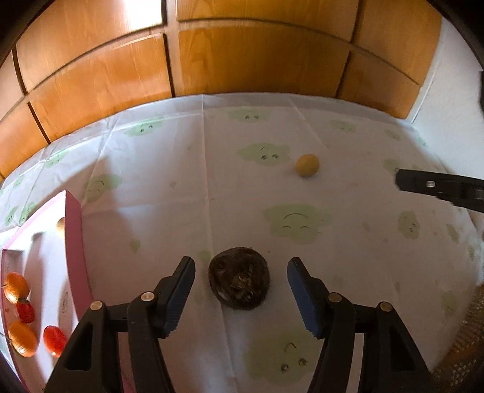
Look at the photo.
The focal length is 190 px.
Q: If this were one lens of a stereo pair, which would show the larger disparity between left and right images: the dark rough fruit at pixel (239, 279) or the small yellow fruit at pixel (308, 163)?
A: The dark rough fruit
Q: If a photographer sorted just the dark rough fruit at pixel (239, 279) and the small yellow fruit at pixel (308, 163) into near and far layers, would the small yellow fruit at pixel (308, 163) go in the background or the foreground?
A: The background
